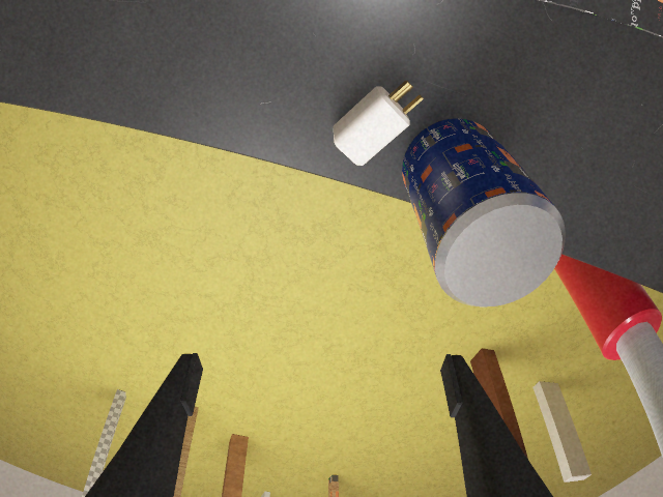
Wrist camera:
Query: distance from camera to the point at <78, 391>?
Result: 180.1 centimetres.
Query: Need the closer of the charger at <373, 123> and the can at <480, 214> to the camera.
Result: The can.
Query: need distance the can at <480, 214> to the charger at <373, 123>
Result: 8.9 centimetres.
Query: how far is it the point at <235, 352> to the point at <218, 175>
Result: 77.4 centimetres.
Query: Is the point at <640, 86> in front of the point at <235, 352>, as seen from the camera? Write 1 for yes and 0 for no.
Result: 1
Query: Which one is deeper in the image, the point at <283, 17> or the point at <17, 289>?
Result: The point at <17, 289>.
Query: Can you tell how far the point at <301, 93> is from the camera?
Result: 25.0 centimetres.
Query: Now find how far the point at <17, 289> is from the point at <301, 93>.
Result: 171.4 centimetres.
